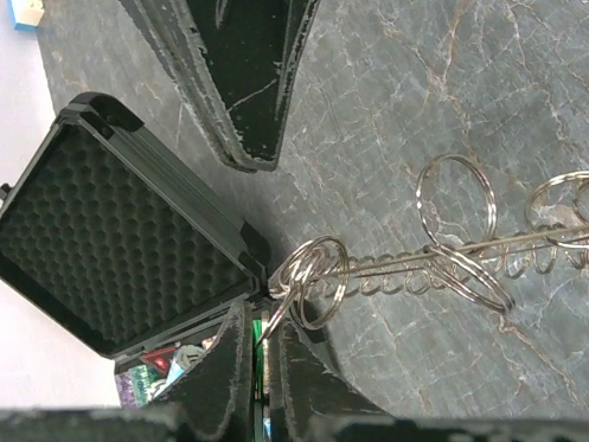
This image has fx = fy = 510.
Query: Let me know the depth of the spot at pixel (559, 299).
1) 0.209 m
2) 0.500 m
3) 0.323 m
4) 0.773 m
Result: 3
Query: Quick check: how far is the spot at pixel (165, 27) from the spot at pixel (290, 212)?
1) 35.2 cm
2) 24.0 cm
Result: 1
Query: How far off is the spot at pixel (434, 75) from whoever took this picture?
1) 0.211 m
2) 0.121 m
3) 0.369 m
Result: 3
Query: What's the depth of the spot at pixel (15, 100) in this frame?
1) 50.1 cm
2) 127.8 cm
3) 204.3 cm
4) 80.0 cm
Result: 4
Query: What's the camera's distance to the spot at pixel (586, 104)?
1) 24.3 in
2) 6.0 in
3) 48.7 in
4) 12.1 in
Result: 4
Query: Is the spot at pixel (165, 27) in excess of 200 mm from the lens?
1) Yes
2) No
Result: 2
